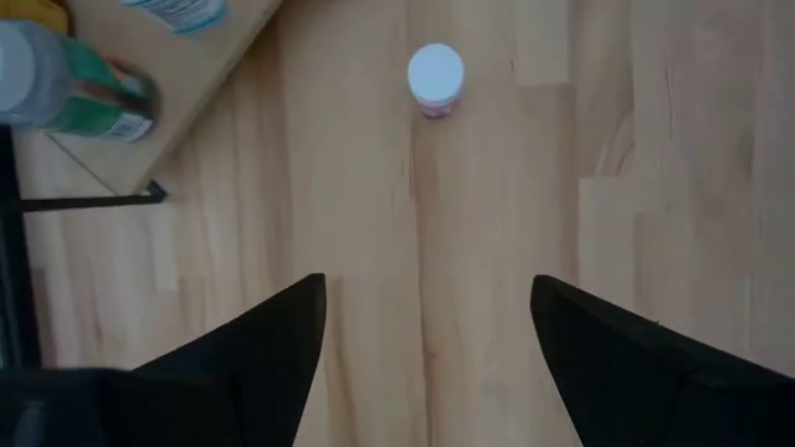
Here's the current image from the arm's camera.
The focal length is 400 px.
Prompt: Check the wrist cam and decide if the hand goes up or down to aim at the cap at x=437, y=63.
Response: up

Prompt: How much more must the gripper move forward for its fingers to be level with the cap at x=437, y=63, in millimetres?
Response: 194

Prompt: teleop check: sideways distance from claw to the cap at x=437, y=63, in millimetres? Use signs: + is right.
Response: 14

